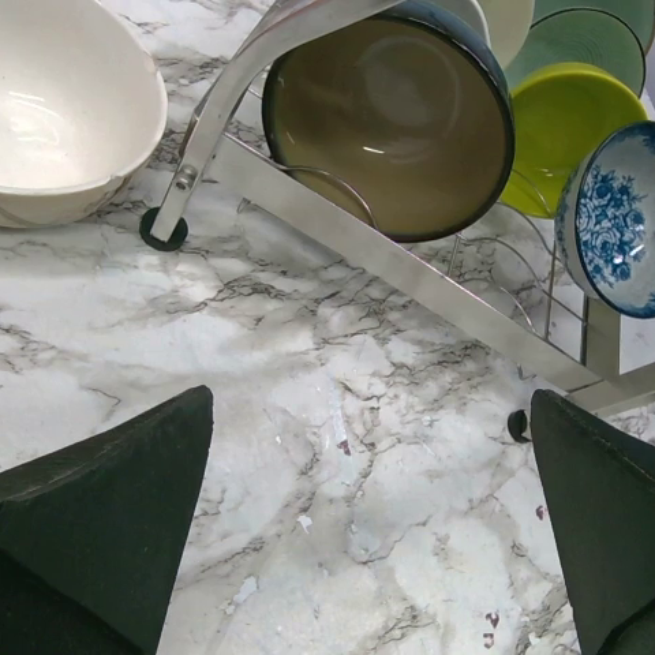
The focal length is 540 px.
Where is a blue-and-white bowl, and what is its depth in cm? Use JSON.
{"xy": [643, 178], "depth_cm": 36.0}
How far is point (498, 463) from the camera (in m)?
0.358
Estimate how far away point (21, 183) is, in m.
0.246
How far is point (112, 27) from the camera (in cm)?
24.2
